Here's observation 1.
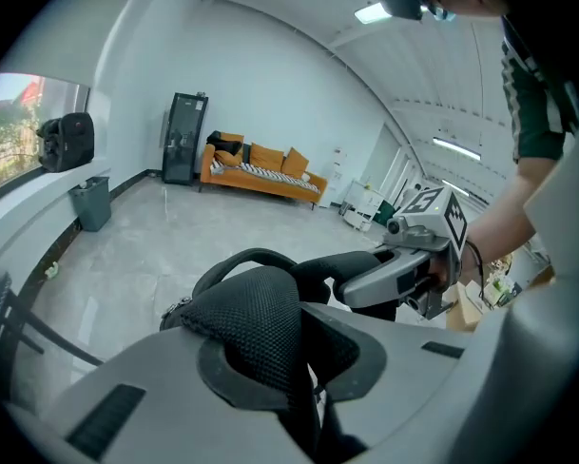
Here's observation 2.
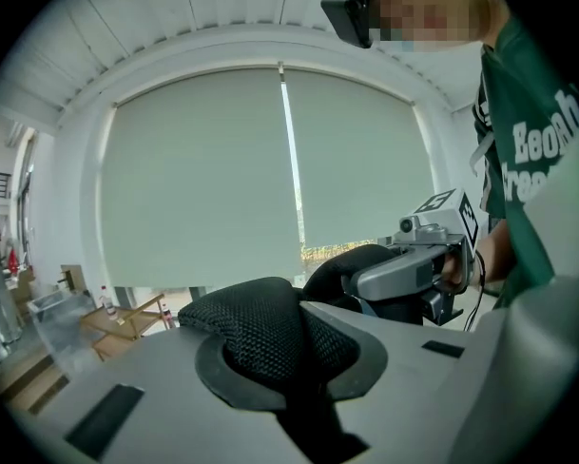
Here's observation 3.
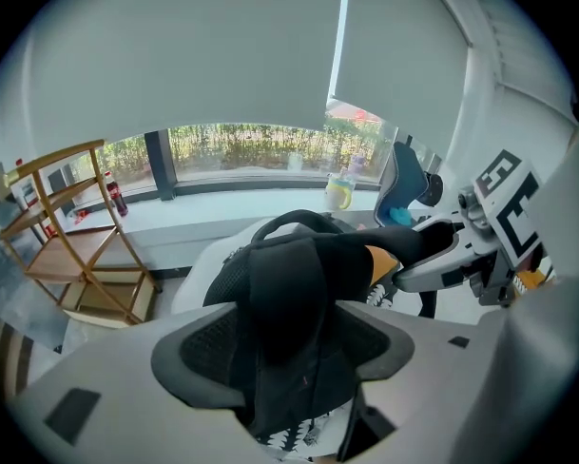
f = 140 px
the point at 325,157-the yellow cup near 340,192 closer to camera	The yellow cup near 340,192
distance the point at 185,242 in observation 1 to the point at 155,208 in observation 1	2.1 ft
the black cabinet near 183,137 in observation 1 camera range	4.4 ft
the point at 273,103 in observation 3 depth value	1.7 ft
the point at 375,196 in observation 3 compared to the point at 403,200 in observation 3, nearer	The point at 403,200 in observation 3
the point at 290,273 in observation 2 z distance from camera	3.5 ft
